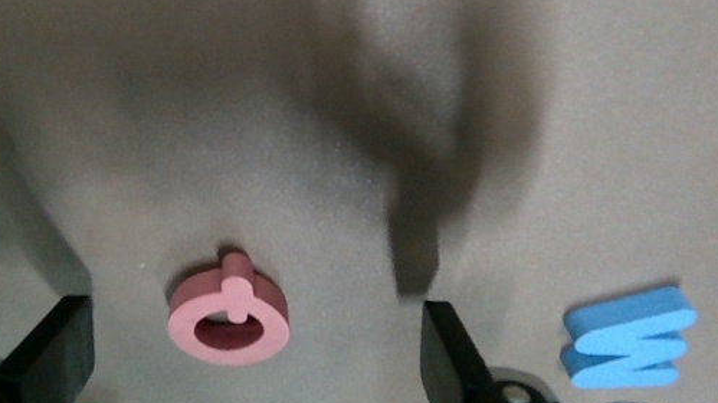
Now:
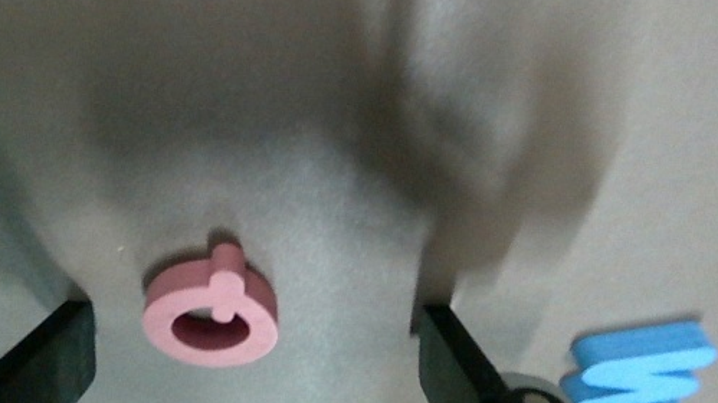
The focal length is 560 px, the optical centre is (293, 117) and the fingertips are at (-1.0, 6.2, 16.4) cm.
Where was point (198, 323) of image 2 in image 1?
[218, 326]
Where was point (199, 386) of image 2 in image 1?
[224, 384]
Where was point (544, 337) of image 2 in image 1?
[535, 312]
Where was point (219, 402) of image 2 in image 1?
[244, 398]
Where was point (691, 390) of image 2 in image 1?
[681, 351]
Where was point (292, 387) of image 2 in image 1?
[310, 379]
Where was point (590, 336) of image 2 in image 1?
[579, 308]
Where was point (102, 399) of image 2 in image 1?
out of view
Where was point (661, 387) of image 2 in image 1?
[651, 351]
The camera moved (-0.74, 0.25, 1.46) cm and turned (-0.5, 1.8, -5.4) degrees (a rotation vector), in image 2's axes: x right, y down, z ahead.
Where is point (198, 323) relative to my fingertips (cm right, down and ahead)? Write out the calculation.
In image 1: (218, 326)
Lens distortion: small
Without the rotation = (218, 326) rotated by (0.5, -1.8, 5.4) degrees = (181, 313)
Shift in x = 181 - 198 = -17 px
Pixels from centre = 181 - 293 = -112 px
Depth = (focal length * move right - pixels from centre * move ahead) / shift = (560 * (-0.74) - (-112) * 1.46) / (-17) = (-414.4 - (-163.52)) / (-17) = -250.88 / (-17) = 14.8 cm
Right of the camera = (x - centre x) * depth / focal length = (198 - 293) * 14.8 / 560 = -2.5 cm
Down from the camera = (y - centre y) * depth / focal length = (323 - 117) * 14.8 / 560 = 5.4 cm
Offset = (right, down, depth) - fingertips = (-2.5, 5.4, 14.8) - (-1.0, 6.2, 16.4) = (-1.5, -0.8, -1.6) cm
Would closing now pinch that exact spot? yes
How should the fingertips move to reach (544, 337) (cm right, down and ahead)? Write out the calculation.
In image 1: (535, 312)
Lens distortion: small
Without the rotation = (535, 312) rotated by (0.5, -1.8, 5.4) degrees = (495, 325)
Shift in x = 495 - 544 = -49 px
Pixels from centre = 495 - 293 = 202 px
Depth = (focal length * move right - pixels from centre * move ahead) / shift = (560 * (-0.74) - 202 * 1.46) / (-49) = (-414.4 - 294.92) / (-49) = -709.32 / (-49) = 14.5 cm
Right of the camera = (x - centre x) * depth / focal length = (544 - 293) * 14.5 / 560 = 6.5 cm
Down from the camera = (y - centre y) * depth / focal length = (337 - 117) * 14.5 / 560 = 5.7 cm
Offset = (right, down, depth) - fingertips = (6.5, 5.7, 14.5) - (-1.0, 6.2, 16.4) = (7.5, -0.5, -1.9) cm
Would closing now pinch that exact spot? no
